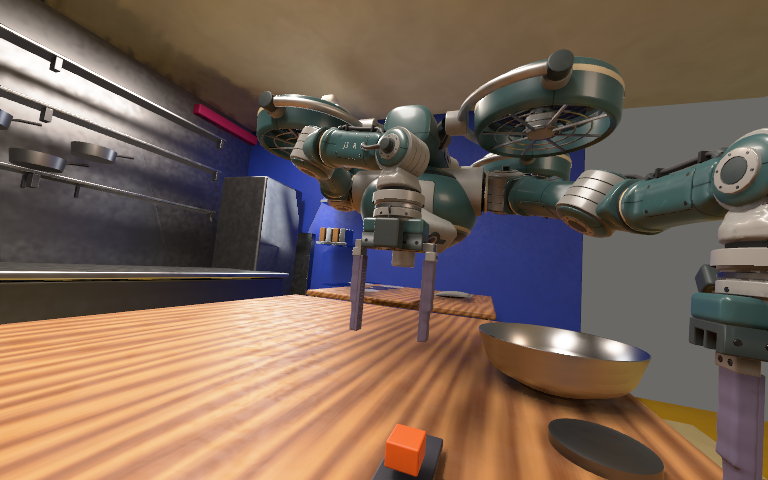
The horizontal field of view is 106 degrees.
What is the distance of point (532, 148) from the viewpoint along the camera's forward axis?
25.30 inches

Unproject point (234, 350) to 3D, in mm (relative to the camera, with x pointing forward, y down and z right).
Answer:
(609, 229, -310)

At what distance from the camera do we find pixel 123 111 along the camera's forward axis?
290.9 centimetres

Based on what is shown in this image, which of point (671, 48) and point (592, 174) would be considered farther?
point (671, 48)

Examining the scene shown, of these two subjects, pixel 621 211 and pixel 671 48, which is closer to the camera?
pixel 621 211

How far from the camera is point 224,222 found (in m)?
3.41

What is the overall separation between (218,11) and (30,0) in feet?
4.82

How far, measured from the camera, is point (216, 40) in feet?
8.62

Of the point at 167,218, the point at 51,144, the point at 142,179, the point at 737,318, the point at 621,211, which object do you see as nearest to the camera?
the point at 737,318

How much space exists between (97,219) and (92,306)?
1.53 metres

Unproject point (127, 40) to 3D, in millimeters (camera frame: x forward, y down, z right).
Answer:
(2725, -1854, -2383)

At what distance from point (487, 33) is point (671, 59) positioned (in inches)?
61.09

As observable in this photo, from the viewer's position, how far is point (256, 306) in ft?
3.79

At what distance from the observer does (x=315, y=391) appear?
451 millimetres

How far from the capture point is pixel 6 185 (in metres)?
2.23

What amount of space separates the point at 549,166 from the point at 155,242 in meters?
3.88

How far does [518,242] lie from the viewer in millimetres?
3087

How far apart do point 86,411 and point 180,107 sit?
13.419 ft

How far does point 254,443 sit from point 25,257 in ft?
11.14

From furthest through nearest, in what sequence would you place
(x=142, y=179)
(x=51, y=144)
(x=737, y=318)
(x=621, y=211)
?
(x=142, y=179) > (x=51, y=144) > (x=621, y=211) > (x=737, y=318)

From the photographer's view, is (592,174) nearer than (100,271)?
Yes

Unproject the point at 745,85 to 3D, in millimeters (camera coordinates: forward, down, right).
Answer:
(2623, -1382, 3234)

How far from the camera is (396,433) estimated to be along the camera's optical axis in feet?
0.89
